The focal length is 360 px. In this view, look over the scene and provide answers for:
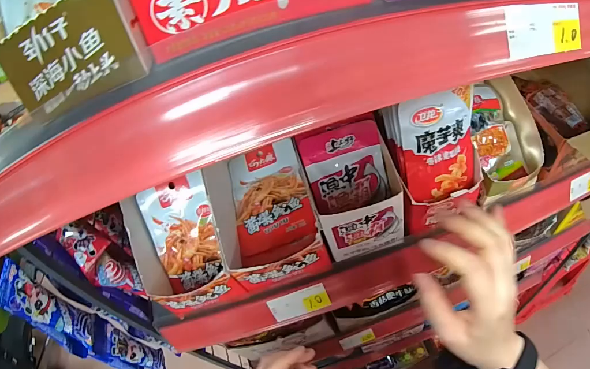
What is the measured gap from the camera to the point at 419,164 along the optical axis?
281 mm

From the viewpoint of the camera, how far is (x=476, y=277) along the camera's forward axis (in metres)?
0.211

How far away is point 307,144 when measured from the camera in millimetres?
301

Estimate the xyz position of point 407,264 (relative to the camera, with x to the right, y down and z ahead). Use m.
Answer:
(0.109, 0.081, 0.334)

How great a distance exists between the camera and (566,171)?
12.32 inches

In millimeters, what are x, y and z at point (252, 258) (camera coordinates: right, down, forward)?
(-43, 73, 349)

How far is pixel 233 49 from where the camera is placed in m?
0.145

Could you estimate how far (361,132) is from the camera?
0.984 feet

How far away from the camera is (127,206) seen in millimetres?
324

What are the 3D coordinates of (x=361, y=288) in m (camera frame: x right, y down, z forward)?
(0.064, 0.105, 0.343)

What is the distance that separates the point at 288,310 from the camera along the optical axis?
0.345m

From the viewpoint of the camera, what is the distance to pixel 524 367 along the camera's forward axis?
22.1 centimetres
